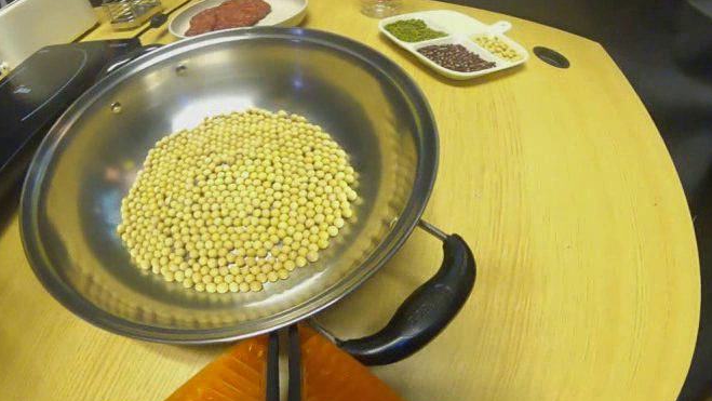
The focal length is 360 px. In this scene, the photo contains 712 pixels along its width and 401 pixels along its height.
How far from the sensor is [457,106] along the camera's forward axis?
319mm

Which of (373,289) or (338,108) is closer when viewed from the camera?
(373,289)

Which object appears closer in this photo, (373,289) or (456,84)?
(373,289)

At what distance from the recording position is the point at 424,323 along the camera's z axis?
14.1 cm

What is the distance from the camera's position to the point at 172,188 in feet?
0.708

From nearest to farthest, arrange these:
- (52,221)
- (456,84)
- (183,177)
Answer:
1. (52,221)
2. (183,177)
3. (456,84)

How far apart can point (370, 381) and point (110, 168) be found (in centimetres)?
23.6

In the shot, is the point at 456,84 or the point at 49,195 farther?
the point at 456,84

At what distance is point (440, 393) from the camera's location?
0.166 meters

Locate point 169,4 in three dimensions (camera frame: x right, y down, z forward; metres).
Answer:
(-0.339, -0.439, 0.499)

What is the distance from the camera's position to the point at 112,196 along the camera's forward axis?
0.203 meters

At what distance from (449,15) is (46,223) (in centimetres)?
53.3

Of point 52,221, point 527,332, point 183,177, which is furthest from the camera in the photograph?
point 183,177

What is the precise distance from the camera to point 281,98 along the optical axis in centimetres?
25.6

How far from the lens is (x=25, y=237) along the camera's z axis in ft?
0.409

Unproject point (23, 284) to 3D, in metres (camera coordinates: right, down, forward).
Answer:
(-0.251, 0.082, 0.167)

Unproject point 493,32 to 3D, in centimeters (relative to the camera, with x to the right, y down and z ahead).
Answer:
(19.9, -24.5, 39.0)

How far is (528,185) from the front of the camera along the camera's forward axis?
0.261 m

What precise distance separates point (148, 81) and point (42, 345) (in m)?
0.250

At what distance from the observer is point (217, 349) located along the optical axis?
17.0 centimetres

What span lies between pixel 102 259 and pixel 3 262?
0.468 feet

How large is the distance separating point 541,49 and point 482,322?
433mm

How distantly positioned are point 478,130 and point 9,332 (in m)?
0.441
